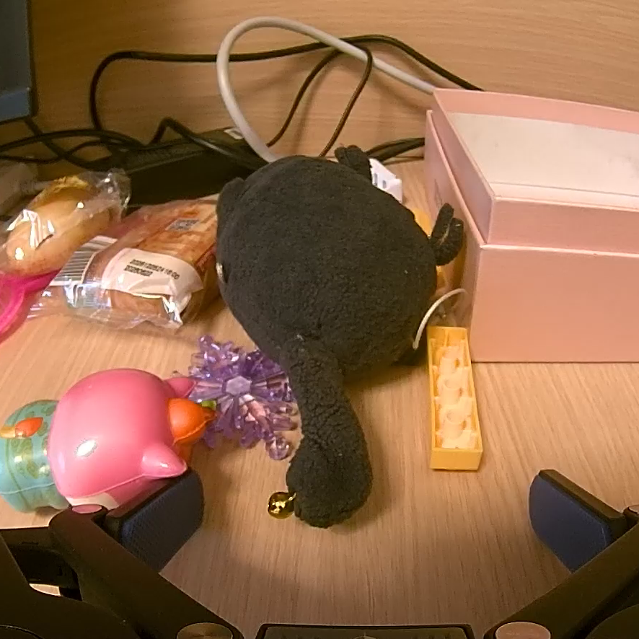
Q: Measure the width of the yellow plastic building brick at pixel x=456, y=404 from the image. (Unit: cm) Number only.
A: 1.6
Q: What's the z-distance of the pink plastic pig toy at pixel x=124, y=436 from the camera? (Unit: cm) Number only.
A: 12.7
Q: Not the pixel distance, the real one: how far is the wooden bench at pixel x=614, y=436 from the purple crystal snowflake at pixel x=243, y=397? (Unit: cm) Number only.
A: 13.3
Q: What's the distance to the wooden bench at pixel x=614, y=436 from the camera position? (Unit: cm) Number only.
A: 18.0
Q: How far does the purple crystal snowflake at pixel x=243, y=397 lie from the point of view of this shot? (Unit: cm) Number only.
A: 18.4
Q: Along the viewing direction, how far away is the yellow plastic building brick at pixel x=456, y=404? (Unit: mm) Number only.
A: 176
